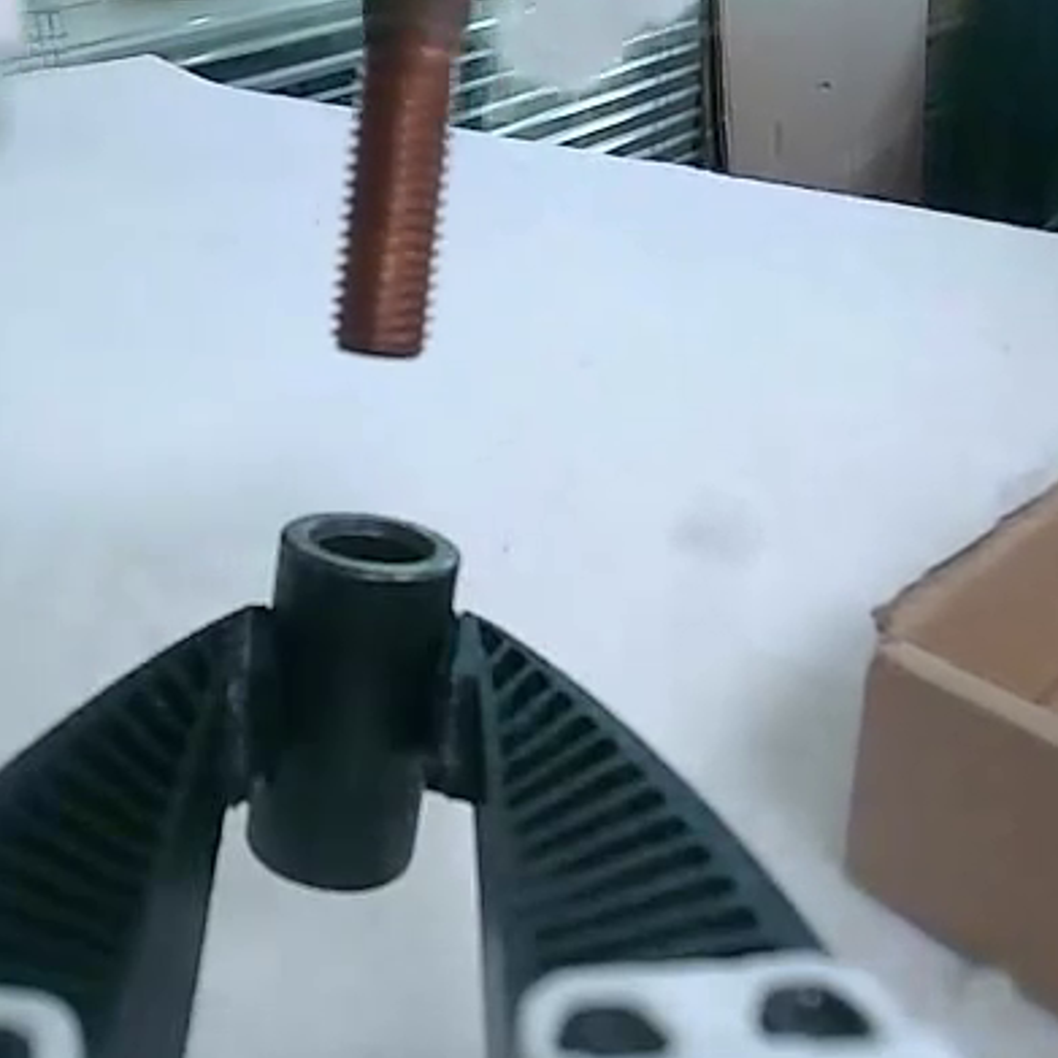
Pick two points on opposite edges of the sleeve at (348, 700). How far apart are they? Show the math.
Actual span ≈ 3.9 cm
Edge pixels: (325, 889), (372, 516)
Span in pixels = √((372 − 325)² + (889 − 516)²) = 376 px
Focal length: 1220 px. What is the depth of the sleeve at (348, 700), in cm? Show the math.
Distance = focal length × actual span ÷ span in pixels = 1220 × 3.9 ÷ 376 = 12.7 cm
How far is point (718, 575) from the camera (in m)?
0.24
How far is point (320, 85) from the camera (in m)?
0.87
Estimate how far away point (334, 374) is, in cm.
33.3
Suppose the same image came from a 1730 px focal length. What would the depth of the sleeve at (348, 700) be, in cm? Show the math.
Distance = focal length × actual span ÷ span in pixels = 1730 × 3.9 ÷ 376 = 17.9 cm
